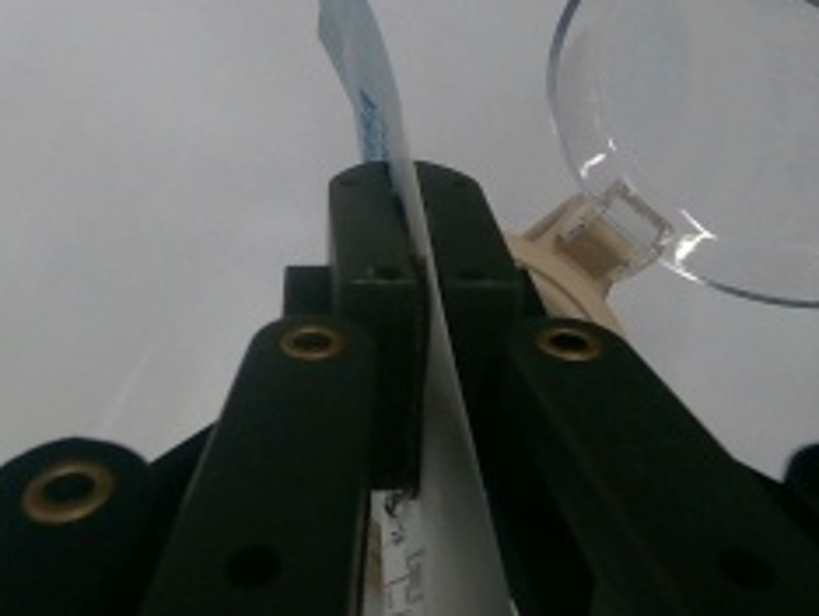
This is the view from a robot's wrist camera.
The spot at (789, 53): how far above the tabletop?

Its height is 0 centimeters.

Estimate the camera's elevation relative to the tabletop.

It's 24 centimeters up.

